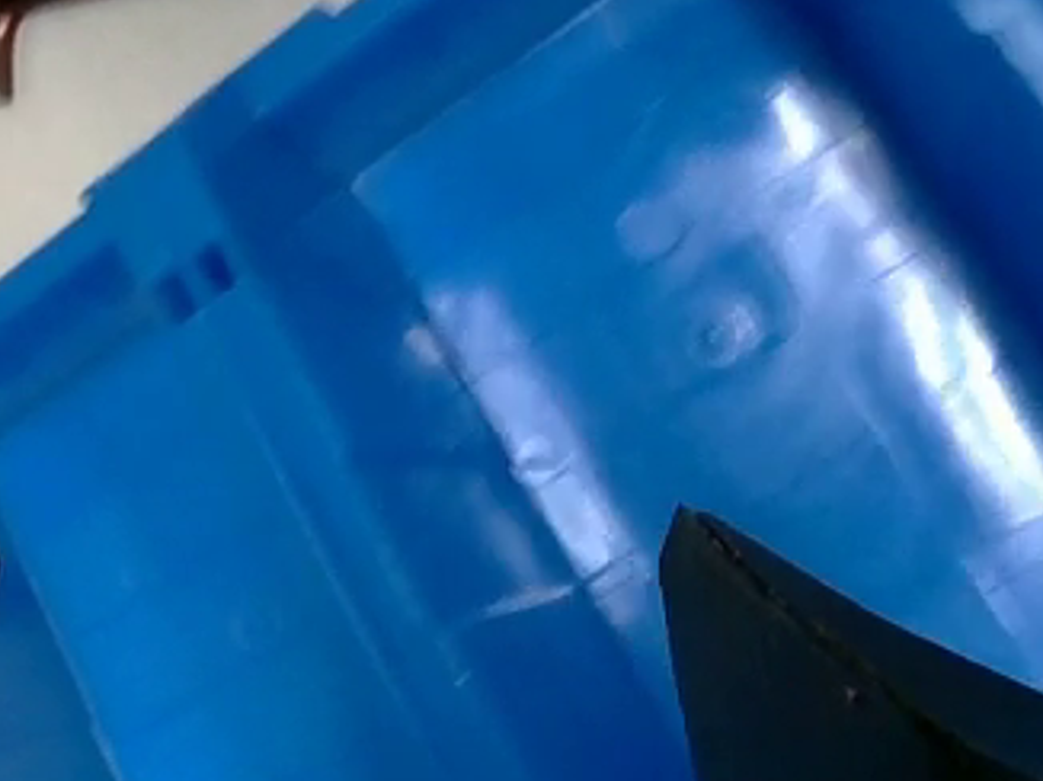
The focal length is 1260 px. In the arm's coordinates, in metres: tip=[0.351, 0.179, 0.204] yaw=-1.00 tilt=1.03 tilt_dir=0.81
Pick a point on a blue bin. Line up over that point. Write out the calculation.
Blue bin: pixel (814, 171)
Where the gripper would land: (620, 536)
Error right in the image ≈ 0.050 m
Error up in the image ≈ 0.090 m
Image right, in the arm's axes = (cos(yaw), sin(yaw)) = (cos(-1.00), sin(-1.00)) = (0.540, -0.841)
Image up, in the arm's axes = (-sin(yaw), cos(yaw)) = (0.841, 0.540)
Move = error right * image right + error up * image up = 0.050 * (0.540, -0.841) + 0.090 * (0.841, 0.540) = (0.103, 0.007) m
Target = tip + move = (0.351, 0.179) + (0.103, 0.007) = (0.454, 0.186) m
Length of the move = sqrt(0.103^2 + 0.007^2) = 0.103 m
Already lined up (within 0.02 m)? 0.103 >= 0.02, so no
